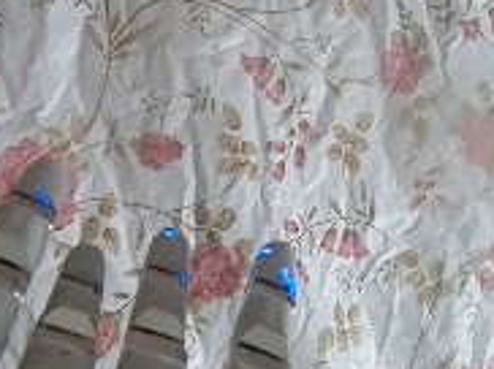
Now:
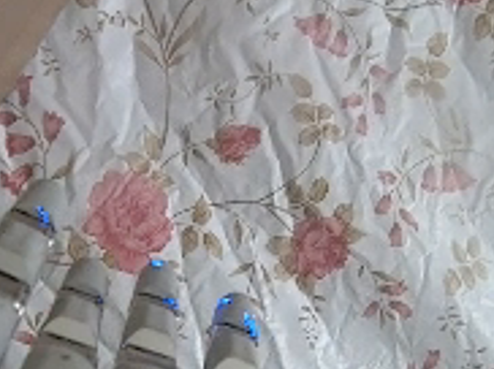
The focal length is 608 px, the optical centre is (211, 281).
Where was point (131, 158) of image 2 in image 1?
[52, 133]
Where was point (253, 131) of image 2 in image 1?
[178, 145]
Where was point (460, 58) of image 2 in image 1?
[381, 139]
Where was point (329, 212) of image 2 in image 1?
[230, 243]
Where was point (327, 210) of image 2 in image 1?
[228, 240]
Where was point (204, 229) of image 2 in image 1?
[108, 223]
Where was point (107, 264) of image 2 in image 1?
hidden
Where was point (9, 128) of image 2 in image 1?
out of view
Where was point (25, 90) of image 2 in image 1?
out of view
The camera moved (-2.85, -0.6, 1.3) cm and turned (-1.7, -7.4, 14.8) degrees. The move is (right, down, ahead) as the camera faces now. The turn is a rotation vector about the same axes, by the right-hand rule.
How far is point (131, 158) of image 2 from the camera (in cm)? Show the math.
Same point in image 1: (52, 133)
Lens distortion: small, but non-square pixels can throw off triangulation
Estimated depth: about 53.5 cm
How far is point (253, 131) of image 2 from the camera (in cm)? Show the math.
Same point in image 1: (178, 145)
Lens distortion: small, but non-square pixels can throw off triangulation
Estimated depth: about 55.2 cm
